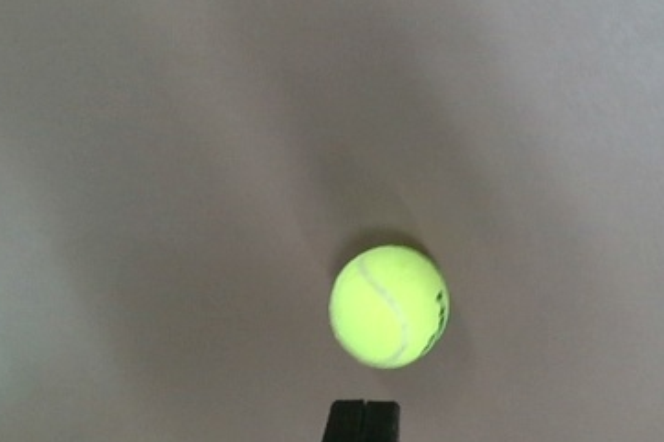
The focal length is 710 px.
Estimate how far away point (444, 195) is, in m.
0.412
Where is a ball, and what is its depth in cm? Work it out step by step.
Pixel: (391, 301)
Opposite edges: (389, 246), (389, 367)
Size in pixels = 367 - 246 = 121 px
Actual size ≈ 6.3 cm
Depth = focal length · actual size / size in pixels = 710 · 6.3 / 121 = 37.0 cm
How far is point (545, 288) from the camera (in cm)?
41.4
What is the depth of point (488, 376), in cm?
43.3
